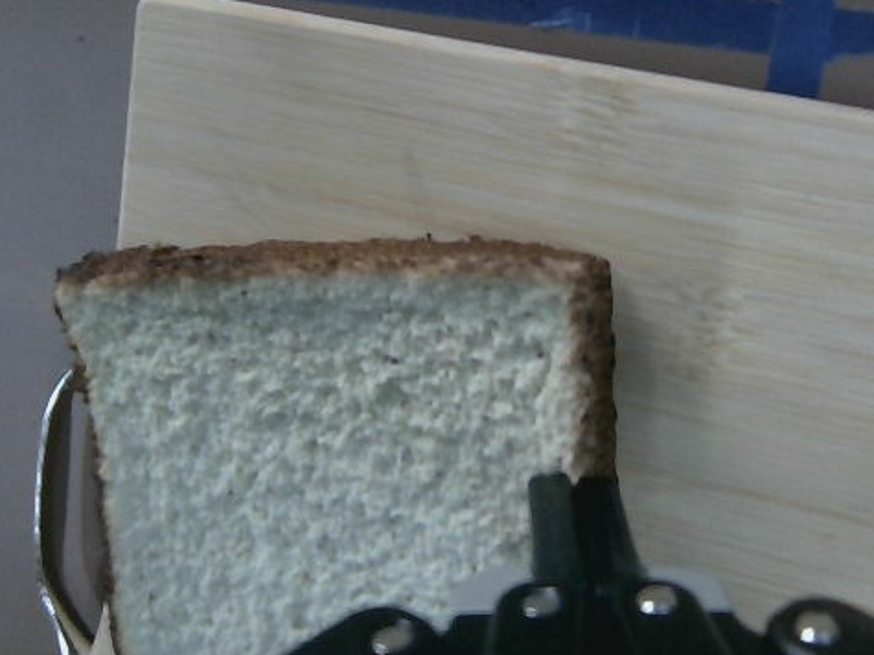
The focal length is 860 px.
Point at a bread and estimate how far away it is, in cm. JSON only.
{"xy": [328, 420], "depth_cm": 16.4}
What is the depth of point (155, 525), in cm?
17.4
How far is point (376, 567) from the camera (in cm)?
16.7
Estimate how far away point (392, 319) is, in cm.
15.8
